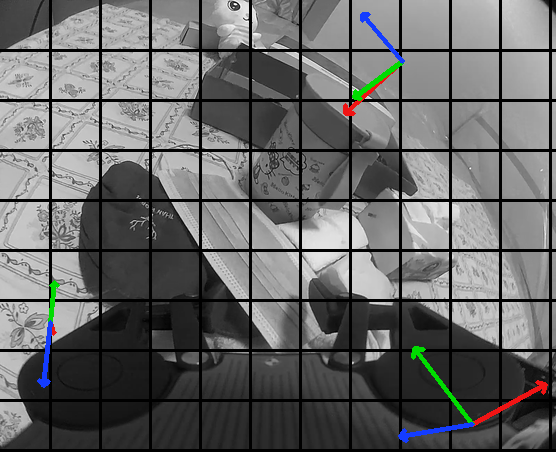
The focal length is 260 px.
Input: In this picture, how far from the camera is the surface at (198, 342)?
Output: Its depth is about 66 mm.
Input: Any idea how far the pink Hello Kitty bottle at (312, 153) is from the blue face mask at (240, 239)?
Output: Roughly 90 mm.
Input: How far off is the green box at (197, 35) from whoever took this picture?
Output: Looks like 429 mm.
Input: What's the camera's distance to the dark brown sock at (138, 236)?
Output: I'd say 149 mm.
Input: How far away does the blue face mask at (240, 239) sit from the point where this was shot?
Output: It's about 191 mm away.
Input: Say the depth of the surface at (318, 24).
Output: Approximately 1134 mm.
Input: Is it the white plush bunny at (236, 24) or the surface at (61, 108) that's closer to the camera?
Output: The surface at (61, 108) is the nearer one.
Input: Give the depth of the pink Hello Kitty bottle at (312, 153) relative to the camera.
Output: 204 mm, roughly.
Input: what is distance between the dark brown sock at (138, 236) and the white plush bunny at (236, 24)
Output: Best guess: 471 mm.
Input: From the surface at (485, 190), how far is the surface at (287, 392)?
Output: Estimated: 1780 mm.
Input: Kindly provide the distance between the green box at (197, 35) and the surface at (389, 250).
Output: Just about 537 mm.
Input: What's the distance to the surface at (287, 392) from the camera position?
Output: Roughly 47 mm from the viewpoint.
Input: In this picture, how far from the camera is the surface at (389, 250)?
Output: Estimated at 276 mm.
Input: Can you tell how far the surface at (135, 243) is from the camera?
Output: Roughly 145 mm from the viewpoint.
